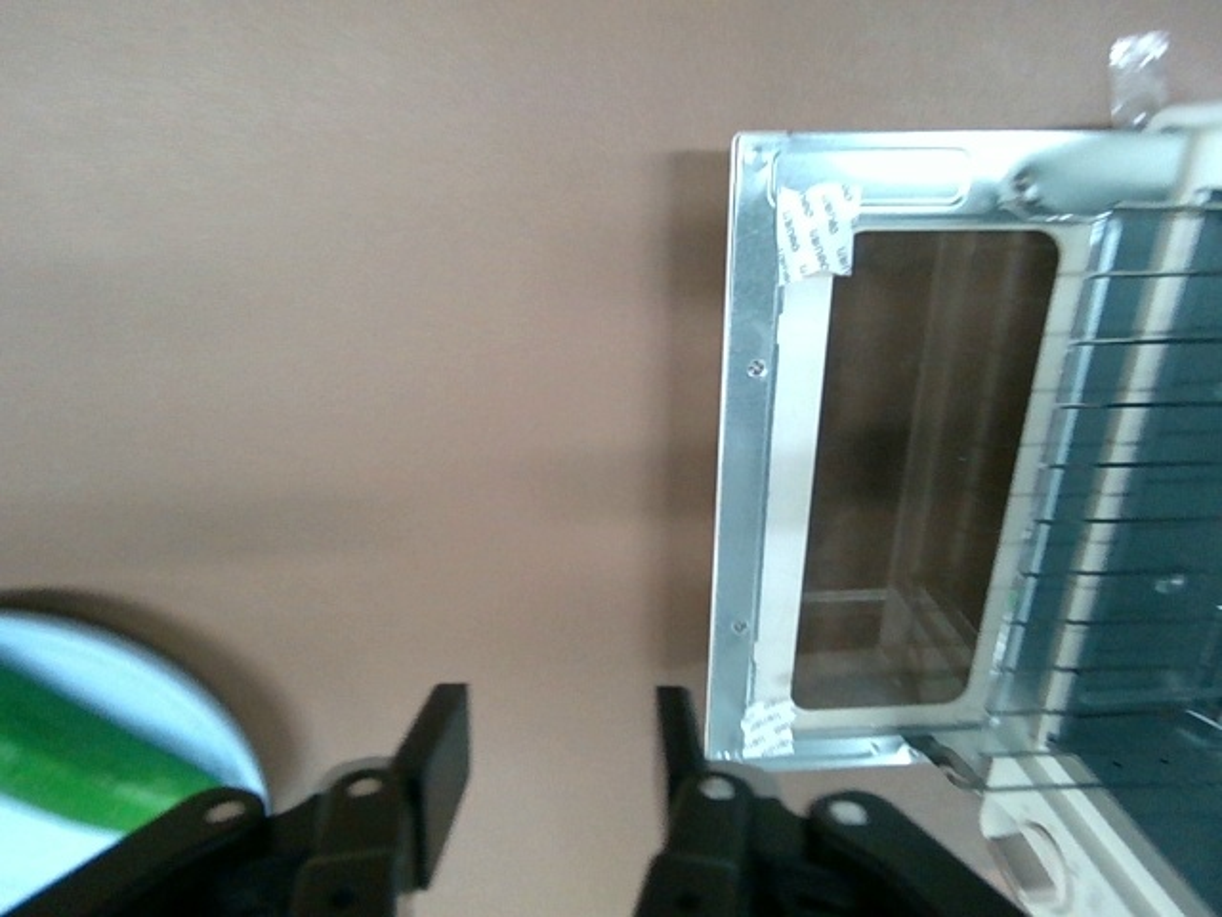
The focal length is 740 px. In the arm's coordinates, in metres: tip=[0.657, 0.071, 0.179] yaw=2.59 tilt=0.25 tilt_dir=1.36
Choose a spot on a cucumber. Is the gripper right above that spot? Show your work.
Cucumber: at (77, 746)
Going straight down, the gripper lands at: (562, 432)
Offset right in the image ≈ -0.231 m
Offset up in the image ≈ -0.134 m
Image right, in the arm's axes = (cos(yaw), sin(yaw)) = (cos(2.59), sin(2.59)) = (-0.852, 0.524)
Image up, in the arm's axes = (-sin(yaw), cos(yaw)) = (-0.524, -0.852)
Move = offset right * image right + offset up * image up = -0.231 * (-0.852, 0.524) + (-0.134) * (-0.524, -0.852) = (0.267, -0.007) m
Goal = tip + move = (0.657, 0.071) + (0.267, -0.007) = (0.924, 0.064) m
Length of the move = sqrt(0.267^2 + (-0.007)^2) = 0.267 m
Lined up (within 0.02 m)? 0.267 >= 0.02, so no
